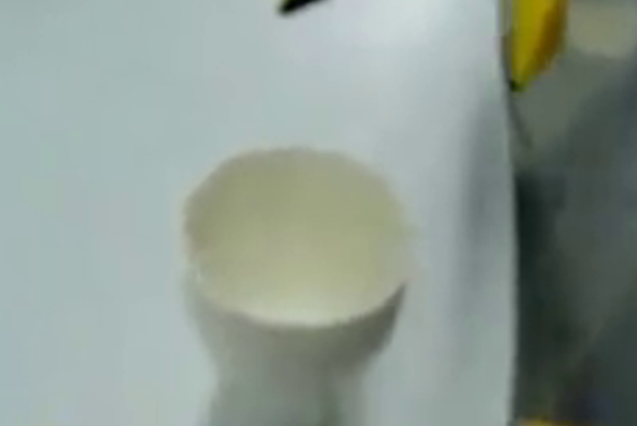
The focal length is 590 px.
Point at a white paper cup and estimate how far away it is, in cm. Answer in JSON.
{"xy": [301, 251], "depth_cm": 18.9}
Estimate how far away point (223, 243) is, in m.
0.184
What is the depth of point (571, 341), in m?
0.287
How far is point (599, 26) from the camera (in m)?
1.212
